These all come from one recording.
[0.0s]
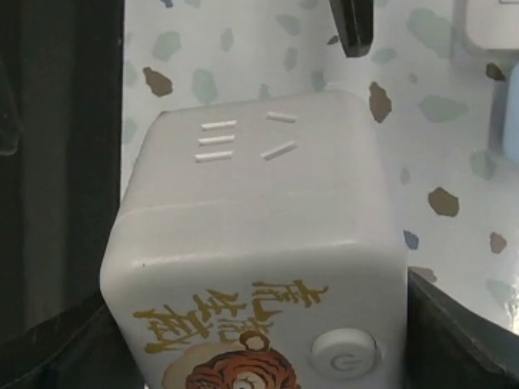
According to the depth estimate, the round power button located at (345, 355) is 107 millimetres from the camera.
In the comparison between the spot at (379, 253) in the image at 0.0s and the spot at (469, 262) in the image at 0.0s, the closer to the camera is the spot at (379, 253) in the image at 0.0s.
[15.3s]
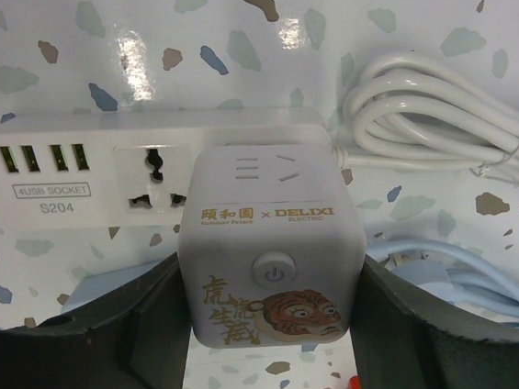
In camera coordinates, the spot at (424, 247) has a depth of 202 millimetres.
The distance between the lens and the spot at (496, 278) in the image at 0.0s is 264 millimetres.
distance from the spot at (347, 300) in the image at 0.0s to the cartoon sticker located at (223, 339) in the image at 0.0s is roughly 26 millimetres
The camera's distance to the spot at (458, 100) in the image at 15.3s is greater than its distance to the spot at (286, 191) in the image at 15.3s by 41 millimetres.
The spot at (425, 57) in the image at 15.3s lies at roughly 161 millimetres from the camera.
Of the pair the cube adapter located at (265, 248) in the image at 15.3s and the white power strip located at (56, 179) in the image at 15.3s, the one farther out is the white power strip.
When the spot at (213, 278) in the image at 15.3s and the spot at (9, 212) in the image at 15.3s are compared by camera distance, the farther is the spot at (9, 212) in the image at 15.3s.
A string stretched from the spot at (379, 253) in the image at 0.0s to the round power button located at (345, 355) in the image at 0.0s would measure 24 millimetres.
